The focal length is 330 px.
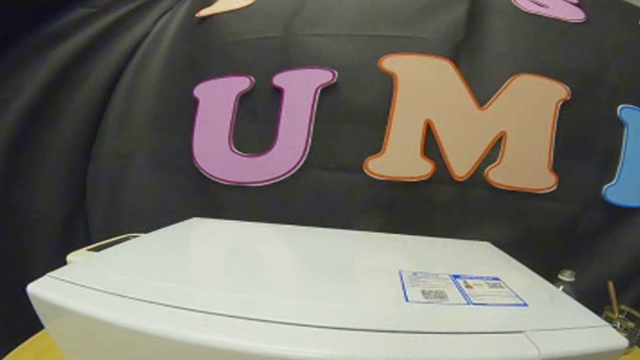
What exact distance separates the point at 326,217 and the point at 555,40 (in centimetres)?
62.1

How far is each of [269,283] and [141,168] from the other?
61.7 cm

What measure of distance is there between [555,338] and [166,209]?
0.720m

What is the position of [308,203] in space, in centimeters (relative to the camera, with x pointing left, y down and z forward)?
(2.1, 4.6, 57.8)

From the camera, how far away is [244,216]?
62.1cm

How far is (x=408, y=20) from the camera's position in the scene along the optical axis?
0.531 meters

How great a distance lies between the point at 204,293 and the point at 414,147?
44.0 centimetres

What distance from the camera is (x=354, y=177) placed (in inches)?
21.81

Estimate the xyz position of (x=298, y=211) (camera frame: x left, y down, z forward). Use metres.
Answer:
(0.040, 0.063, 0.585)

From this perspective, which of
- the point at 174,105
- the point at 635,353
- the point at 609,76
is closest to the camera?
the point at 635,353

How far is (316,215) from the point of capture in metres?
0.577

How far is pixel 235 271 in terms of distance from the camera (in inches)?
8.55

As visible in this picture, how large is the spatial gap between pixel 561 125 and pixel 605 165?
0.140m

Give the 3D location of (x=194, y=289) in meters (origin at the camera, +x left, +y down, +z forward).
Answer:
(0.082, 0.071, 0.180)

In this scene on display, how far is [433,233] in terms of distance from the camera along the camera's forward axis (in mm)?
531

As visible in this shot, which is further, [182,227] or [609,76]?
[609,76]

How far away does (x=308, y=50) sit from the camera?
56.6 cm

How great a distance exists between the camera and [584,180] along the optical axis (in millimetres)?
473

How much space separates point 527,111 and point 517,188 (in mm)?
166

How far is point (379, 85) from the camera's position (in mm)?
539

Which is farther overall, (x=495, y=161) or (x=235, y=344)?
(x=495, y=161)

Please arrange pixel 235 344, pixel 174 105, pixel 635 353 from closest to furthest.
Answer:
pixel 235 344, pixel 635 353, pixel 174 105

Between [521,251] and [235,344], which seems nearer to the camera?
[235,344]
